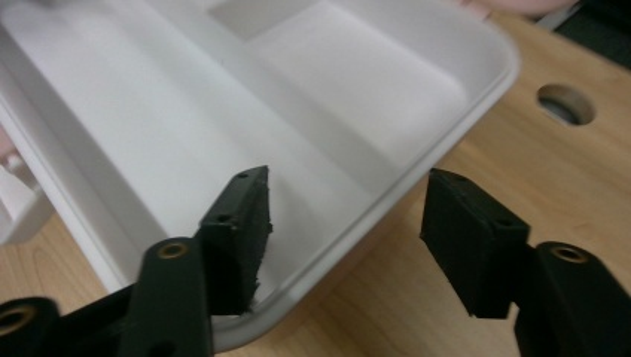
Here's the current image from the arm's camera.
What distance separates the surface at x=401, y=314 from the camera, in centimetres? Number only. 19.8
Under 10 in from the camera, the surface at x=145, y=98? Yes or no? Yes.
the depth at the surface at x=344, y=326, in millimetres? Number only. 194
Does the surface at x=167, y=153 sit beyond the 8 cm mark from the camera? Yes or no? Yes.
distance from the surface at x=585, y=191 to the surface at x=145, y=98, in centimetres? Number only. 31.9
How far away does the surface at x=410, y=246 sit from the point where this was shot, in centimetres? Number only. 21.9
